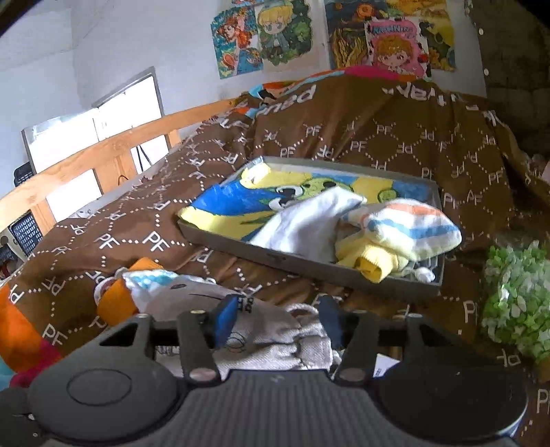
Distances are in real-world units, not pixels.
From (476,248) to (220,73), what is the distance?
129.0 cm

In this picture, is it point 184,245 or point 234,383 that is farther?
point 184,245

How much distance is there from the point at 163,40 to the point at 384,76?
51.01 inches

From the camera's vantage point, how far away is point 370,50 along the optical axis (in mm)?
735

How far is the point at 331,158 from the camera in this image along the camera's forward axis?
0.48m

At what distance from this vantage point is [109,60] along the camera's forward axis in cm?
123.8

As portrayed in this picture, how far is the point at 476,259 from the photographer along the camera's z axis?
0.25 meters

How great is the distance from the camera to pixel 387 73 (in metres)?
0.56

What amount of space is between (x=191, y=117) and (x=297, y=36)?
598 millimetres

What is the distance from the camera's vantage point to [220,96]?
3.745 feet

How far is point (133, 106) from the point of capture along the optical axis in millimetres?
1398

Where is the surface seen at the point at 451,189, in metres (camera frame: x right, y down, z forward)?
(0.273, -0.078, 0.330)

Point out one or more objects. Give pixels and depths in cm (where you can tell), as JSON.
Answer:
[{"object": "striped terry cloth", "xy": [413, 223], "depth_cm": 23.9}, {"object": "cartoon towel", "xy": [234, 206], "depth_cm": 43.1}, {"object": "brown quilt", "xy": [395, 144], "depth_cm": 45.6}, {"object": "grey knitted glove", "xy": [261, 330]}, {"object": "shallow grey tray", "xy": [220, 240], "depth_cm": 33.0}, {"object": "white cloth", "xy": [303, 223], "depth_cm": 28.6}]

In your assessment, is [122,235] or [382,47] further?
[382,47]

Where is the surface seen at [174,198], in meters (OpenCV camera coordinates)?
(-0.169, -0.067, 0.389)

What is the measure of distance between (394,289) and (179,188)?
36.3 cm

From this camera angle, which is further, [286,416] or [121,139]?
[121,139]

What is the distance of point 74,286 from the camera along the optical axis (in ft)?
0.80
